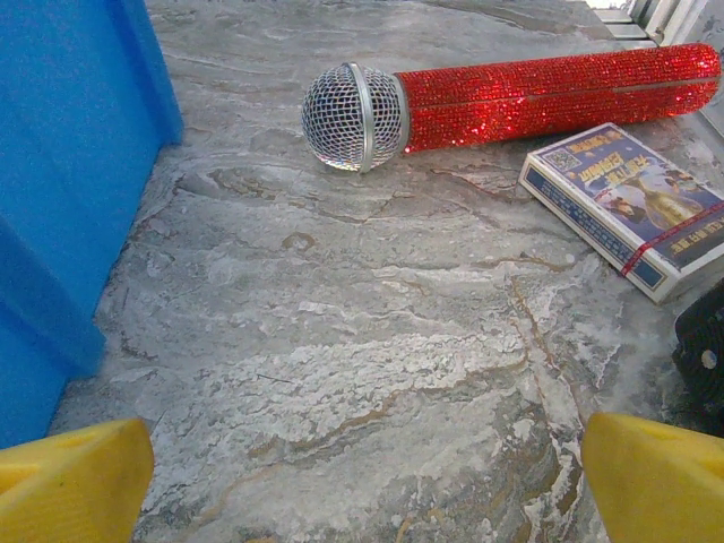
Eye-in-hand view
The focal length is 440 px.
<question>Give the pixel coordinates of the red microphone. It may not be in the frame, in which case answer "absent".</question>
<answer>column 543, row 89</answer>
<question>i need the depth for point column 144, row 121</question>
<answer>21.7 cm</answer>
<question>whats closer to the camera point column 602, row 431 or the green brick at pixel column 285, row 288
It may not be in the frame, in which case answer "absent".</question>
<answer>absent</answer>
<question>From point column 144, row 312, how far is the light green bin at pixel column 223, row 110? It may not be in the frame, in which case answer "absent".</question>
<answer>absent</answer>
